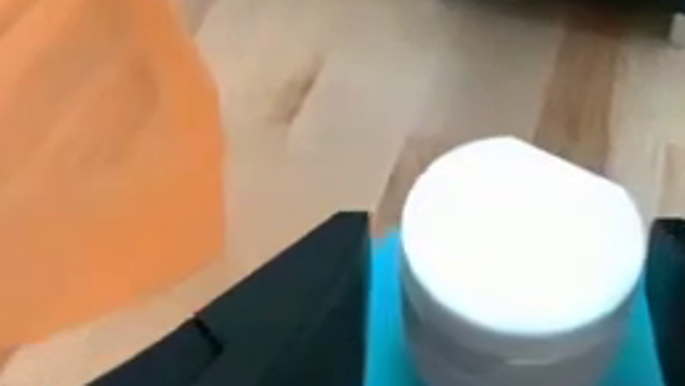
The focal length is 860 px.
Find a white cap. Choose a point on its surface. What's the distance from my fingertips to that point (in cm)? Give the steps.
Where the fingertips would meet: pixel (518, 253), depth ≈ 10.9 cm
White cap: pixel (522, 228), depth ≈ 9.5 cm
Ahead = object depth − fingertip depth = 9.5 − 10.9 = -1.4 cm
Right of the fingertips ≈ -0.1 cm
Down from the fingertips ≈ -0.5 cm
Straight-line distance = √(ahead² + right² + down²) = √((-1.4)² + (-0.1)² + (-0.5)²) = 1.5 cm
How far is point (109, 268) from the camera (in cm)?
25.3
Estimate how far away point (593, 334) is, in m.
0.09
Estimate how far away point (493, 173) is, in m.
0.10
